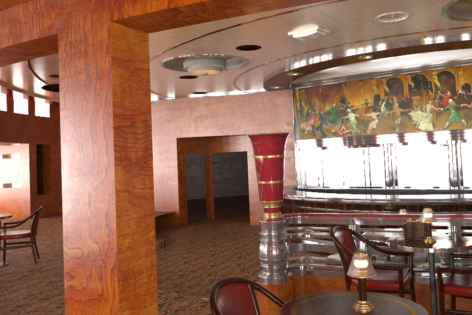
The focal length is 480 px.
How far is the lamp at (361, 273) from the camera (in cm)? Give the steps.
Edges: (361, 250), (361, 313)
Physical size ≈ 28.2 cm
Size in pixels = 313 - 250 = 63 px
Depth = focal length × physical size / size in pixels = 480 × 28.2 / 63 = 214.9 cm
